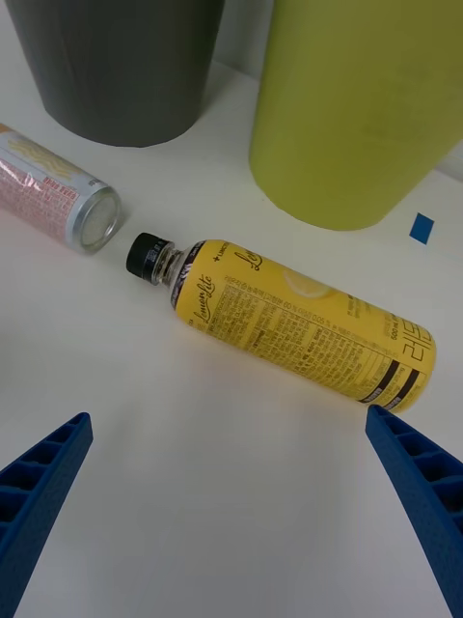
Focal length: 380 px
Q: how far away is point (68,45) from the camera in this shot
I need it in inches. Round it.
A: Estimated at 11 inches.
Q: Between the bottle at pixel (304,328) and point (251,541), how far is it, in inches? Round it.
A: Somewhere around 5 inches.
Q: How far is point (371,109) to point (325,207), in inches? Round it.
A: Estimated: 4 inches.
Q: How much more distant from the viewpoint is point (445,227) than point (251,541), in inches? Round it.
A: Point (445,227) sits 6 inches further back.
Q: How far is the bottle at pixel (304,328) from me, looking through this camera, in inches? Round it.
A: That's 9 inches.
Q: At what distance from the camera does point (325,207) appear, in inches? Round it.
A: Its depth is about 13 inches.
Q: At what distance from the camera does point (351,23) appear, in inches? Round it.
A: Its depth is about 8 inches.
